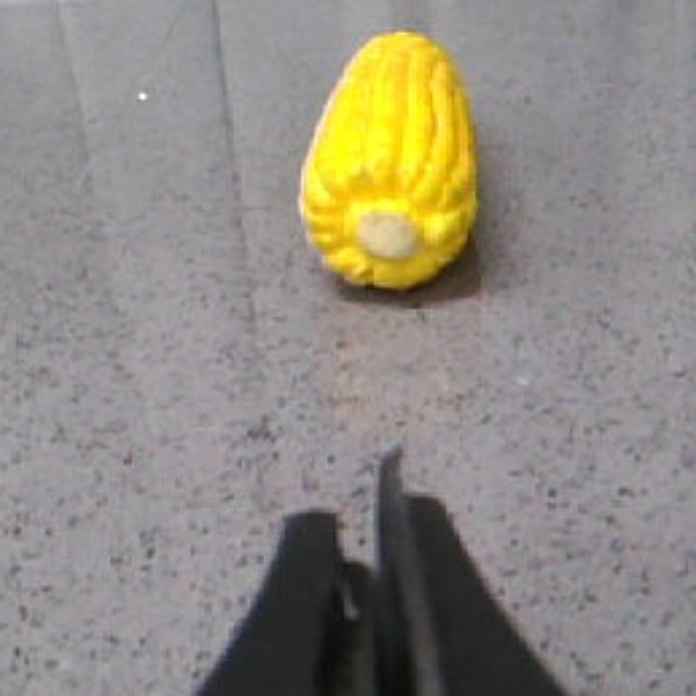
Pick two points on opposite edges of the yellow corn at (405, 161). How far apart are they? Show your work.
Actual size ≈ 4.8 cm
Opposite edges: (307, 161), (474, 161)
Size in pixels = 474 − 307 = 167 px
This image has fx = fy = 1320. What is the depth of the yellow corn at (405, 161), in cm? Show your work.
Depth = focal length × actual size ÷ size in pixels = 1320 × 4.8 ÷ 167 = 37.9 cm
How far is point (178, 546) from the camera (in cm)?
27.8
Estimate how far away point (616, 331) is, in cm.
34.9
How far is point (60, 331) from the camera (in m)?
0.374
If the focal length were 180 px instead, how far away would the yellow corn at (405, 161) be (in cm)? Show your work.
Depth = focal length × actual size ÷ size in pixels = 180 × 4.8 ÷ 167 = 5.2 cm
